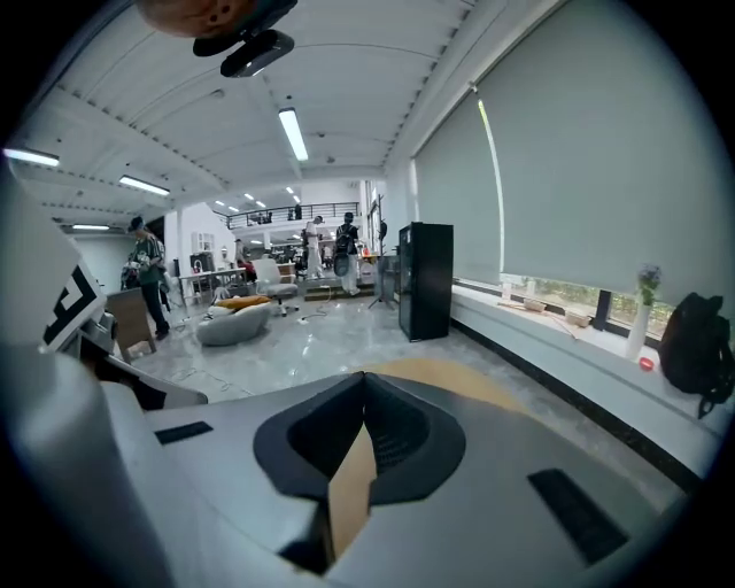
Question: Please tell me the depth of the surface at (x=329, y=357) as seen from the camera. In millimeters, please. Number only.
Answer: 1333

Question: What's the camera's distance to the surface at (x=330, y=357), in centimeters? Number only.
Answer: 133.2

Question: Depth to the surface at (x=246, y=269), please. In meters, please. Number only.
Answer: 3.750

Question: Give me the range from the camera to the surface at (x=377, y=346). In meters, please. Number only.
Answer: 1.486

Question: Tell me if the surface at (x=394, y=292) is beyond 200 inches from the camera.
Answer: no

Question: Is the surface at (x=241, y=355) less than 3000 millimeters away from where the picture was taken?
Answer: yes

